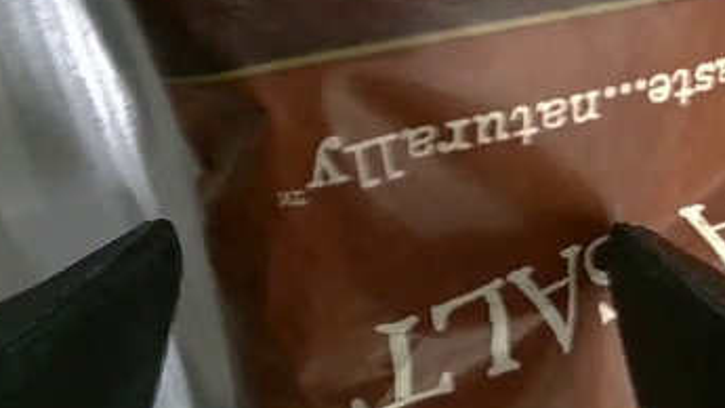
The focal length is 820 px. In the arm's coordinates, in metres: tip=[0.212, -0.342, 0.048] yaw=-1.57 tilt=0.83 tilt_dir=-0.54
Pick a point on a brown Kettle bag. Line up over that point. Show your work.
Brown Kettle bag: at (459, 41)
Going straight down, the gripper lands at: (398, 250)
Offset right in the image ≈ 0.001 m
Offset up in the image ≈ 0.039 m
Image right, in the arm's axes = (cos(yaw), sin(yaw)) = (cos(-1.57), sin(-1.57)) = (0.001, -1.000)
Image up, in the arm's axes = (-sin(yaw), cos(yaw)) = (1.000, 0.001)
Move = offset right · image right + offset up · image up = 0.001 · (0.001, -1.000) + 0.039 · (1.000, 0.001) = (0.039, -0.001) m
Target = tip + move = (0.212, -0.342) + (0.039, -0.001) = (0.251, -0.343) m
Length of the move = √(0.039² + (-0.001)²) = 0.039 m
Already lined up (within 0.02 m)? 0.039 ≥ 0.02, so no
